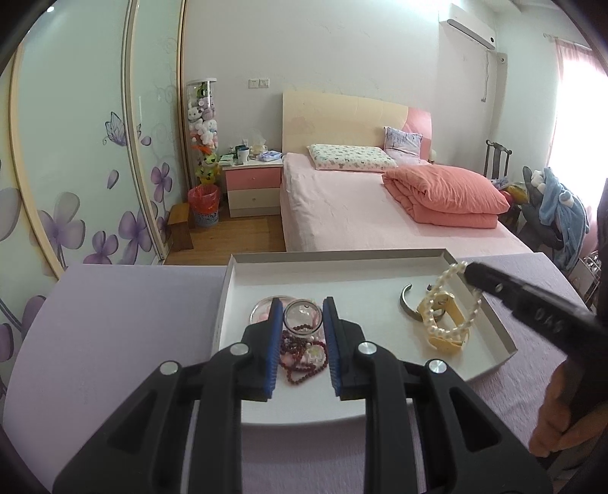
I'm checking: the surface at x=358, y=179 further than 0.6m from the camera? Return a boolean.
true
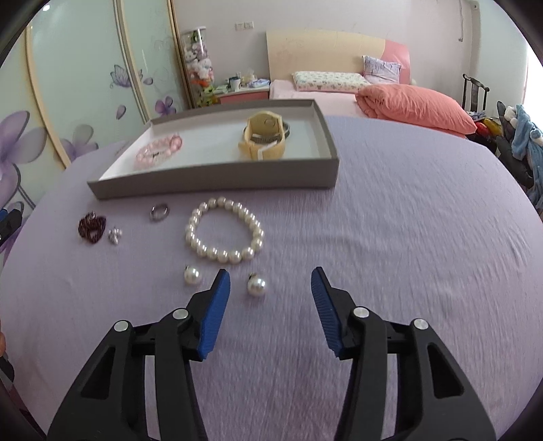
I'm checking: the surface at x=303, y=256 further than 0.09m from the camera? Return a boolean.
true
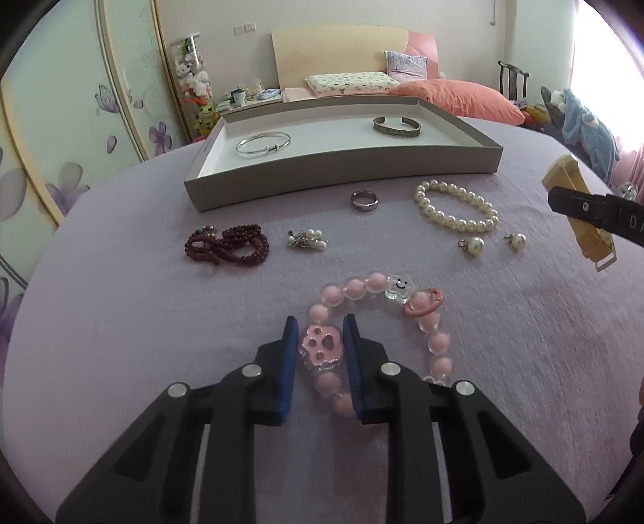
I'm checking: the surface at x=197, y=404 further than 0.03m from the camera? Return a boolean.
true
